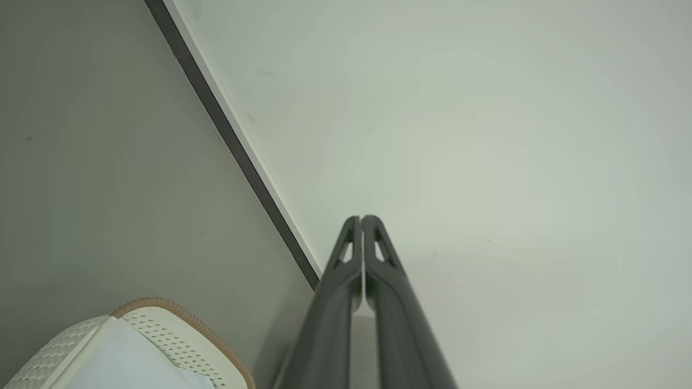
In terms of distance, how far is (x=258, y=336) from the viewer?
718mm

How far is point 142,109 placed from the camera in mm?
573

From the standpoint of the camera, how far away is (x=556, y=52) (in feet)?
1.827

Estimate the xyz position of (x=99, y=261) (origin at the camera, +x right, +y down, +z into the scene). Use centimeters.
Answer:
(-38.0, 10.4, 44.0)

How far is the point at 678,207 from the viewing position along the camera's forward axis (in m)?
0.652

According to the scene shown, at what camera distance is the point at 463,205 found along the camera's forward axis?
0.760 meters

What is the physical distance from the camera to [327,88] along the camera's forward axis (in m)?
0.667

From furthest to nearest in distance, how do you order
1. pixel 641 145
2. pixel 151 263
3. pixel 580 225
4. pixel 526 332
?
pixel 526 332 → pixel 580 225 → pixel 641 145 → pixel 151 263

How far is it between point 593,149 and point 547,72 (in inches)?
8.70

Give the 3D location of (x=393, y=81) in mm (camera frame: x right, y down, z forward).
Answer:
(105, -250, 637)

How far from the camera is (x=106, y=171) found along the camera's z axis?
0.482 m

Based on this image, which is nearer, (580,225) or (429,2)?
(429,2)

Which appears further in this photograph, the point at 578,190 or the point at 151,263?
the point at 578,190

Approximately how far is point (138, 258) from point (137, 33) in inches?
18.21

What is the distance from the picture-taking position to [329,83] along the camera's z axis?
66.1cm

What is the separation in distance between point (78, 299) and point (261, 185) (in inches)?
18.74

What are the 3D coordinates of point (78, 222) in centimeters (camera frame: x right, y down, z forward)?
(-40.1, 4.1, 42.8)

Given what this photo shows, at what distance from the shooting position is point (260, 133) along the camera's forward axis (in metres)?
0.750

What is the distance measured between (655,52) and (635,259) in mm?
553

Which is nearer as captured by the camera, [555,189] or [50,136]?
[50,136]

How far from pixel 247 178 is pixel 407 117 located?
1.532 ft

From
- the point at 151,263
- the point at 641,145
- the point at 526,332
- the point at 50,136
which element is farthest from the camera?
the point at 526,332

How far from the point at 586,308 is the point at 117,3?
4.773 ft
